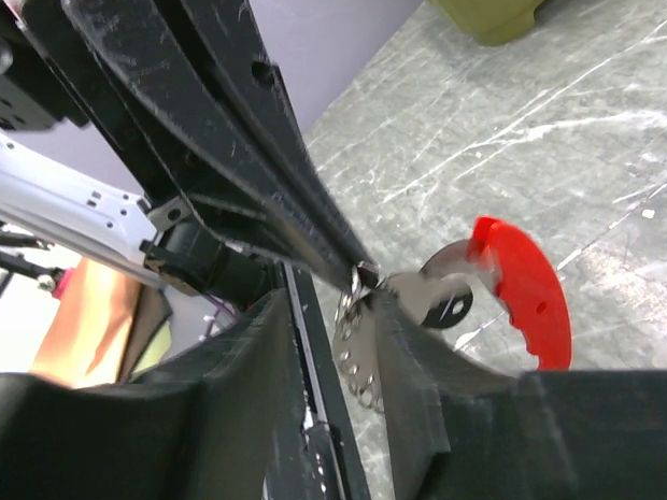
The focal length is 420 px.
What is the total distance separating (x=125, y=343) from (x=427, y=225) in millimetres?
658

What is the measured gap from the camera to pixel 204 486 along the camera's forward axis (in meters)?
0.071

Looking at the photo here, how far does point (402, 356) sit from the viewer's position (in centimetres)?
8.6

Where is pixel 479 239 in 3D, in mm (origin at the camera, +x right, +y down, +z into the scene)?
(58, -4, 166)

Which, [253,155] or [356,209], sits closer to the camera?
[253,155]

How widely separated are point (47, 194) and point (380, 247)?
0.329 meters

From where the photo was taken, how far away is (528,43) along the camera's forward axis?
1.329ft

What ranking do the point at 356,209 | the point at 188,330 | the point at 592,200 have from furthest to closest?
1. the point at 188,330
2. the point at 356,209
3. the point at 592,200

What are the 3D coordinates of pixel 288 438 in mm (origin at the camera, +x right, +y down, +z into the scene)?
(-40, 168, 379)

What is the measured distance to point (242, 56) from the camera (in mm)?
137

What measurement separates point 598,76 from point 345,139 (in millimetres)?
329

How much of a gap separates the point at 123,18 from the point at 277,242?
89mm

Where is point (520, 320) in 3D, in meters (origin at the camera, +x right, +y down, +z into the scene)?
(0.082, 0.031, 0.183)

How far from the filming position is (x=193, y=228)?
0.465m

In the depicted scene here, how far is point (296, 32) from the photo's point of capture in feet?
2.122

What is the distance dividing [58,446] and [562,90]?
404 mm

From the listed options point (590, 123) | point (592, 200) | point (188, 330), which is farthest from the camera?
point (188, 330)

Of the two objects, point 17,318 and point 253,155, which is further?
point 17,318

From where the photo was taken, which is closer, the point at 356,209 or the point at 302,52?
the point at 356,209

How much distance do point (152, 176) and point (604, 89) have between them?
1.079 feet

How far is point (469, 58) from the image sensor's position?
0.466 m

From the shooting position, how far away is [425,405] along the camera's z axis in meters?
0.055

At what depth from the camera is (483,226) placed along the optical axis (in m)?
0.166
